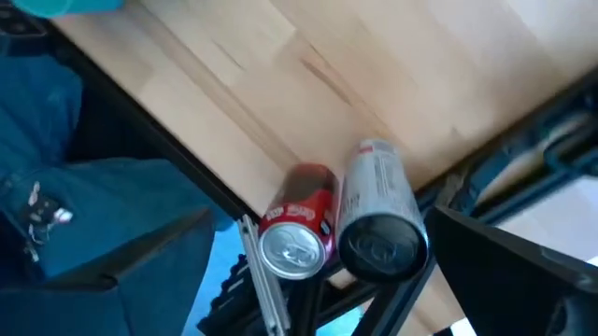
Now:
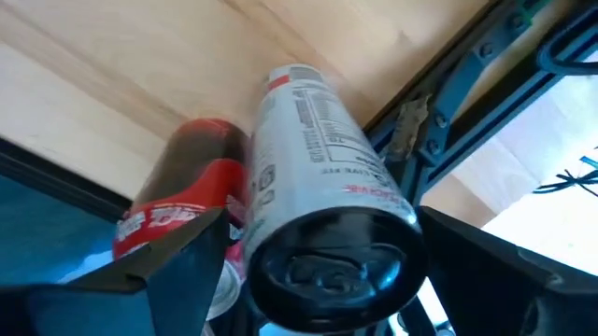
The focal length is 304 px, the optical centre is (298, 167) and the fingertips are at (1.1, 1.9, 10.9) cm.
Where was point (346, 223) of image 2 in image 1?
[388, 222]
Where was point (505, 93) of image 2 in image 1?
[526, 185]
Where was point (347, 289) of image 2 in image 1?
[385, 257]
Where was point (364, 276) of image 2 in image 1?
[395, 251]
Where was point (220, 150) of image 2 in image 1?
[322, 184]
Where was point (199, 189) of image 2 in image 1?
[311, 201]
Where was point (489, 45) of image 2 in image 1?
[515, 147]
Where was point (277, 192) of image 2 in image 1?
[360, 204]
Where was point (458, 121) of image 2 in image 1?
[487, 201]
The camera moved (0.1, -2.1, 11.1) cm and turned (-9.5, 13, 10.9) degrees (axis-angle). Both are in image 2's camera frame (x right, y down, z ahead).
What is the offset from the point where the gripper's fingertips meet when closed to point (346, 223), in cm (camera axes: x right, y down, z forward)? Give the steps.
Match in image 1: (388, 222)
Lens distortion: small
With the camera's turn undone = (388, 222) rotated by (9.5, -13, -10.9) degrees = (320, 159)
Shift in y = 159 - 223 = -64 px
Pixels from centre = 159 - 167 = -8 px
Depth = (focal length · move down - pixels from centre · move ahead) / shift = (304 · (-2.1) - (-8) · 11.1) / (-64) = (-638.4 - (-88.8)) / (-64) = -549.6 / (-64) = 8.6 cm
Right of the camera = (x - centre x) · depth / focal length = (346 - 298) · 8.6 / 304 = 1.4 cm
Down from the camera = (y - centre y) · depth / focal length = (223 - 167) · 8.6 / 304 = 1.6 cm
Offset = (right, down, depth) - fingertips = (1.4, 1.6, 8.6) - (1.1, 1.9, 10.9) = (0.3, -0.3, -2.3) cm
If I closed now, would that point be between the fingertips? maybe
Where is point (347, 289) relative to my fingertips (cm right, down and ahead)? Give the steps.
Match in image 1: (385, 257)
Lens distortion: small
With the camera's turn undone = (385, 257) rotated by (9.5, -13, -10.9) degrees = (322, 192)
Shift in y = 192 - 289 = -97 px
Pixels from centre = 192 - 167 = 25 px
Depth = (focal length · move down - pixels from centre · move ahead) / shift = (304 · (-2.1) - 25 · 11.1) / (-97) = (-638.4 - 277.5) / (-97) = -915.9 / (-97) = 9.4 cm
Right of the camera = (x - centre x) · depth / focal length = (347 - 298) · 9.4 / 304 = 1.5 cm
Down from the camera = (y - centre y) · depth / focal length = (289 - 167) · 9.4 / 304 = 3.8 cm
Offset = (right, down, depth) - fingertips = (1.5, 3.8, 9.4) - (1.1, 1.9, 10.9) = (0.4, 1.9, -1.5) cm
If I closed now, would that point be between the fingertips? maybe
